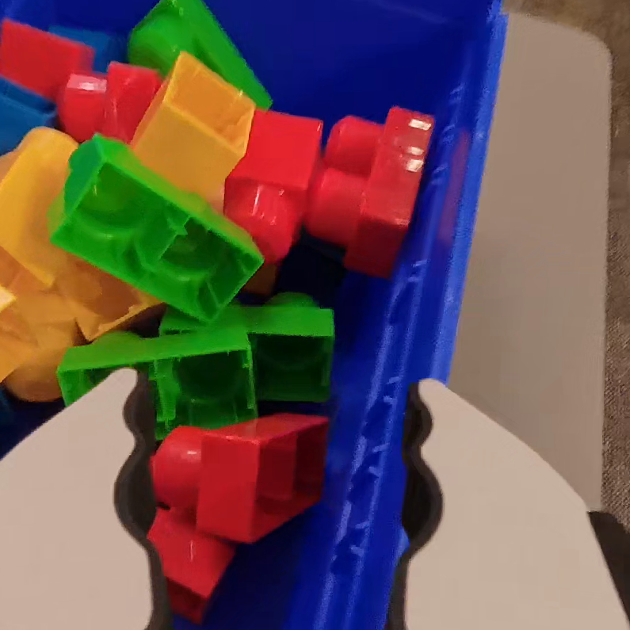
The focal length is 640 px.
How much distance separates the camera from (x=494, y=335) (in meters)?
0.306

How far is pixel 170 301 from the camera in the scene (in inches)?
8.87

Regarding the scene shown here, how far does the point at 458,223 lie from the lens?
0.638ft

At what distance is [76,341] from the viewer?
23.2 cm

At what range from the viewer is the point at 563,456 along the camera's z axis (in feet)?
0.900

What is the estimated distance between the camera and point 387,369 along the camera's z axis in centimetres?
20.7
